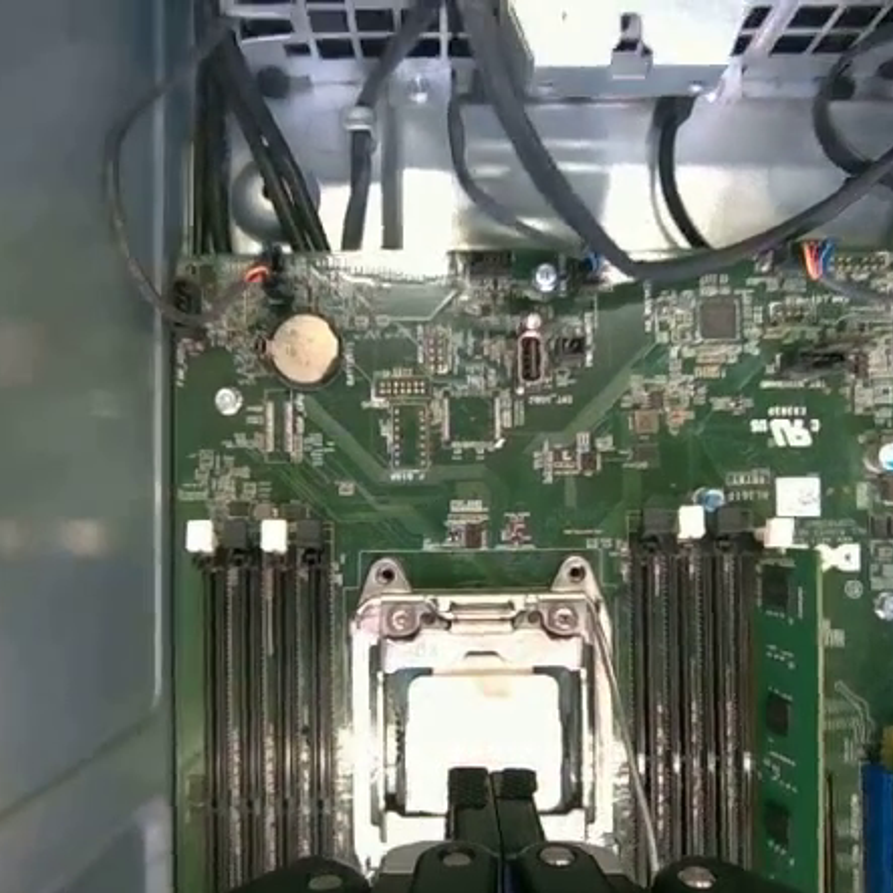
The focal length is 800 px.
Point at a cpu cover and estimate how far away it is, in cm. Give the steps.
Location: (482, 623)
Opposite edges: (353, 714), (611, 701)
Size in pixels = sqrt((611 - 353)^2 + (714 - 701)^2) = 258 px
True size: about 7.5 cm
Depth = focal length * true size / size in pixels = 800 * 7.5 / 258 = 23.3 cm
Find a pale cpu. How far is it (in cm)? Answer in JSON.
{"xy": [482, 732], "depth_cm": 22.5}
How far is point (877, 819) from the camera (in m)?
0.225
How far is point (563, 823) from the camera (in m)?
0.224
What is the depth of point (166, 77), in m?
0.217
